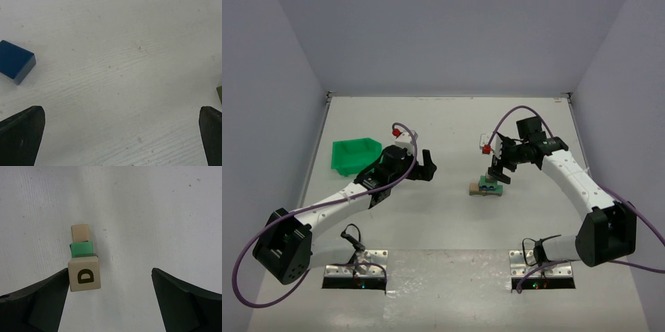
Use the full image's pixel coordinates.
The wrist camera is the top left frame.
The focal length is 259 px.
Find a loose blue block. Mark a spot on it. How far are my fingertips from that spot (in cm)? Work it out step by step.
Where the fingertips would meet: at (119, 124), depth ≈ 14.8 cm
Loose blue block: at (10, 61), depth ≈ 23.6 cm
Ahead = object depth - fingertip depth = 23.6 - 14.8 = 8.8 cm
Right of the fingertips ≈ -10.5 cm
Down from the fingertips ≈ -4.4 cm
Total distance = sqrt(ahead^2 + right^2 + down^2) = sqrt(8.8^2 + (-10.5)^2 + (-4.4)^2) = 14.4 cm
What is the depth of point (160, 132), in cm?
29.9
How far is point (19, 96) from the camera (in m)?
0.258
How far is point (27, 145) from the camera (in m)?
0.127
